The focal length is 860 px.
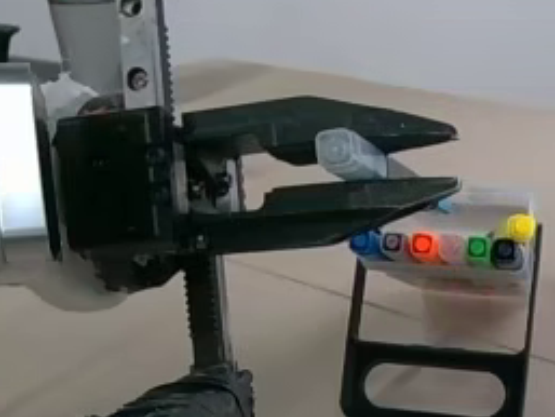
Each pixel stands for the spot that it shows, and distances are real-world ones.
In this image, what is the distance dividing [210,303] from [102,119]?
7.1 centimetres

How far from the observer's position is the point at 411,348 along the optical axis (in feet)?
1.096

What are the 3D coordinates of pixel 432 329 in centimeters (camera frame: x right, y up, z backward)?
(7.4, -5.7, -39.7)

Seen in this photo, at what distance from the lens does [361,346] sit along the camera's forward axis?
0.340m

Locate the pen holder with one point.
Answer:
(443, 331)

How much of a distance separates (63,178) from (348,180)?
8.4cm

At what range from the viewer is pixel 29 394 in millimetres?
390

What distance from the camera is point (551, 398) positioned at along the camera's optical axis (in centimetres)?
34.1

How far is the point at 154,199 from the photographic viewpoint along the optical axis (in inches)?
9.20

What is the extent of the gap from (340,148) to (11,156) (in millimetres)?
93

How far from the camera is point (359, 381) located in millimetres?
336

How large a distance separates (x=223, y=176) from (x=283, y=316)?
0.565 ft

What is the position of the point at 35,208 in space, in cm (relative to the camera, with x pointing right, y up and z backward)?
(-6.0, -0.1, -22.8)

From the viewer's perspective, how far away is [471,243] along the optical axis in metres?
0.311

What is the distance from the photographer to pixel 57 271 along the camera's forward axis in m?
0.245
